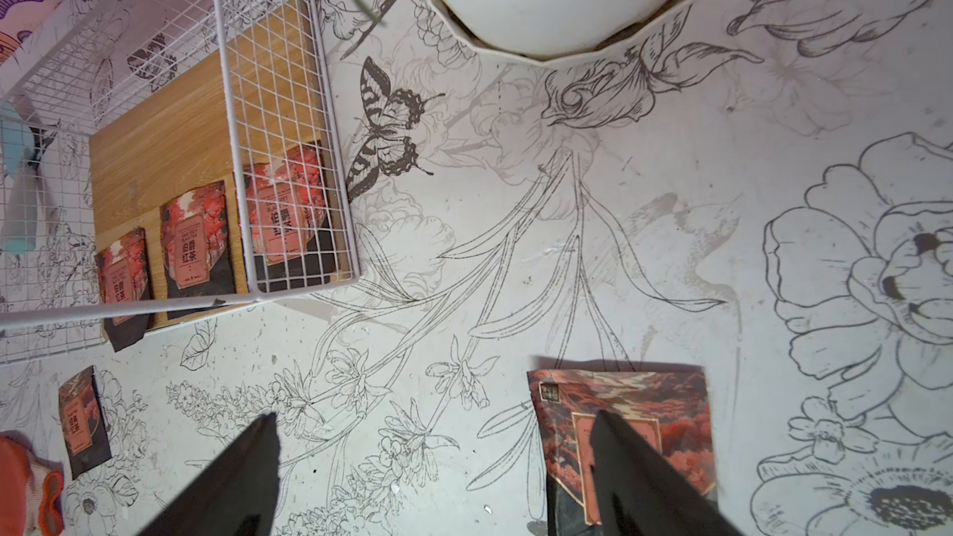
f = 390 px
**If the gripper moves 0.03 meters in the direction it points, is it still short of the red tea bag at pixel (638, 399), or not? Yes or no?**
Yes.

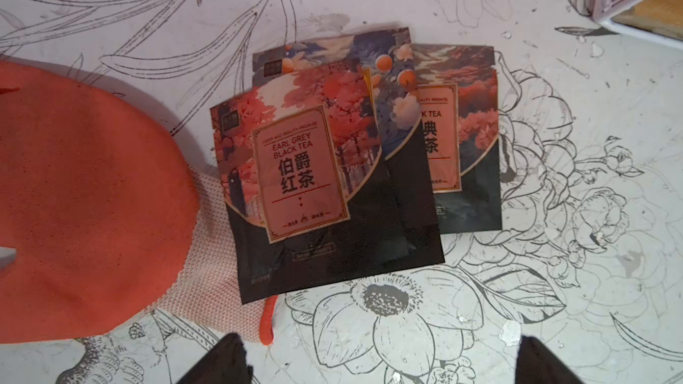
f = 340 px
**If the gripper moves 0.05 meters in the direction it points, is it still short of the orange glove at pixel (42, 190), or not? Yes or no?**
Yes.

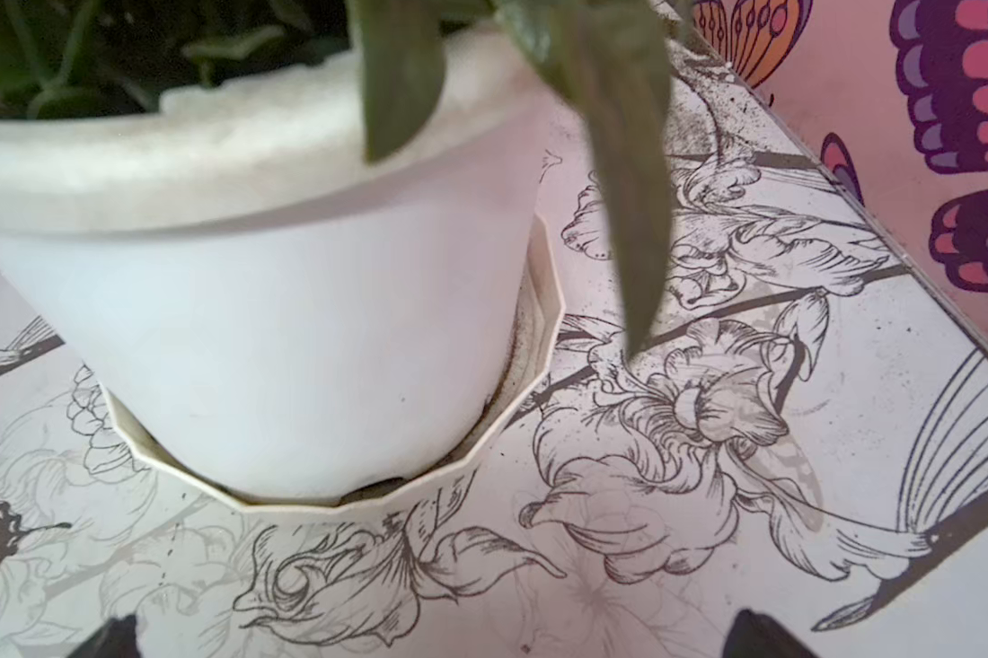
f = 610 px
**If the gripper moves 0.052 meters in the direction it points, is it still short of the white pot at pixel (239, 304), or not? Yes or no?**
No.

